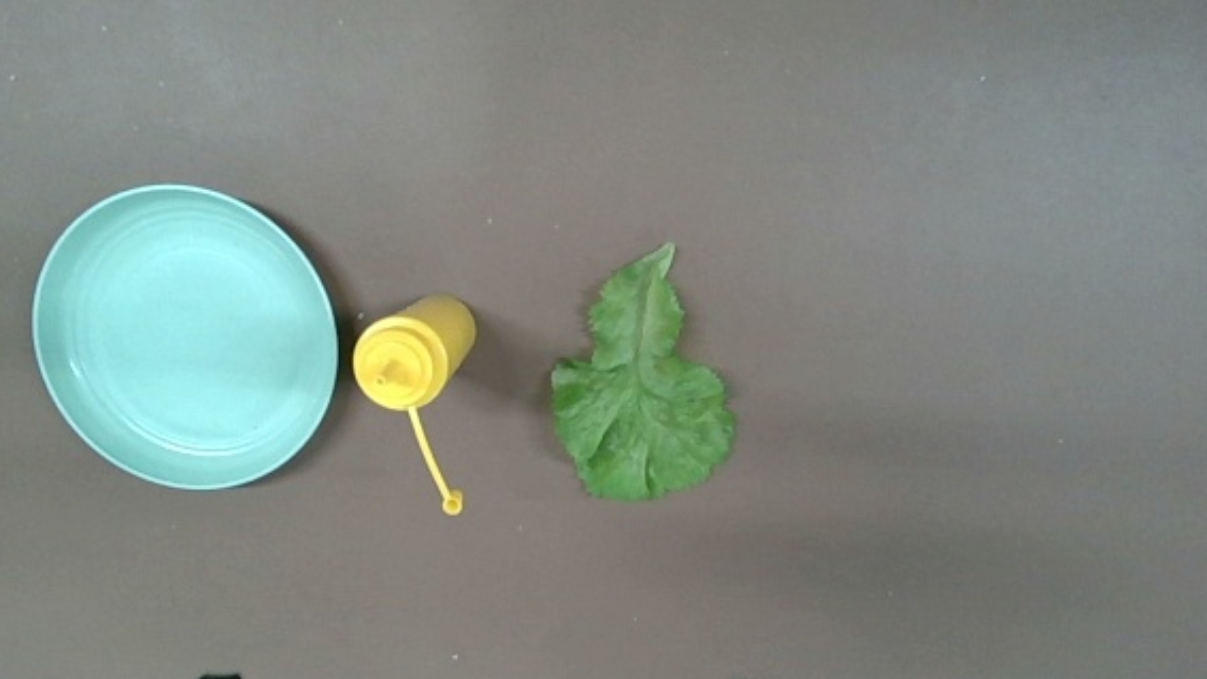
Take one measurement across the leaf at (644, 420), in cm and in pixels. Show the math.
Real size: about 14.3 cm
Edge pixels: (598, 293), (671, 491)
Size in pixels = sqrt((671 - 598)^2 + (491 - 293)^2) = 211 px
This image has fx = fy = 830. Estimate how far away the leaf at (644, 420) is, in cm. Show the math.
Distance from the camera = focal length * real size / size in pixels = 830 * 14.3 / 211 = 56.3 cm
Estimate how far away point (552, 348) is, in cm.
54.9
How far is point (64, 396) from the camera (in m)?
0.540
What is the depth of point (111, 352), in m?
0.547
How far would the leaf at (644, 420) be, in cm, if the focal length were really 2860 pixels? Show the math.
Distance from the camera = focal length * real size / size in pixels = 2860 * 14.3 / 211 = 193.8 cm
